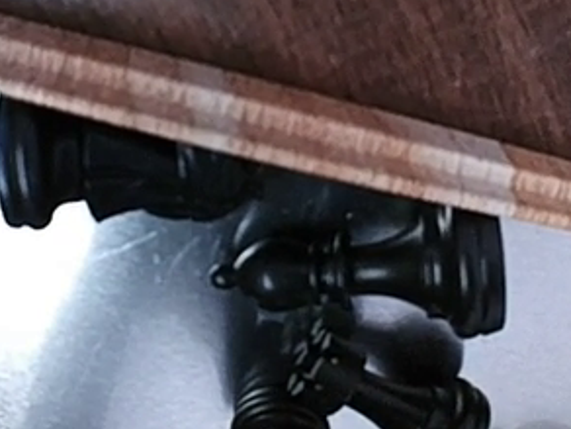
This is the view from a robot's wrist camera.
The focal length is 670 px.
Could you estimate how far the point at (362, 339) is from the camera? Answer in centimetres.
Approximately 10 cm.
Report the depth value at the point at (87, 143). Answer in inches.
Approximately 3 in.
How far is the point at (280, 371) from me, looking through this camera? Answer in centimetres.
Approximately 10 cm.
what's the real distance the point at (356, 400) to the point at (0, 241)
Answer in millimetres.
Approximately 56 mm.
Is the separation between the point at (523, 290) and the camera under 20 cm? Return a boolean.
True
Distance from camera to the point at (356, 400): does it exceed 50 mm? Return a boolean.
True
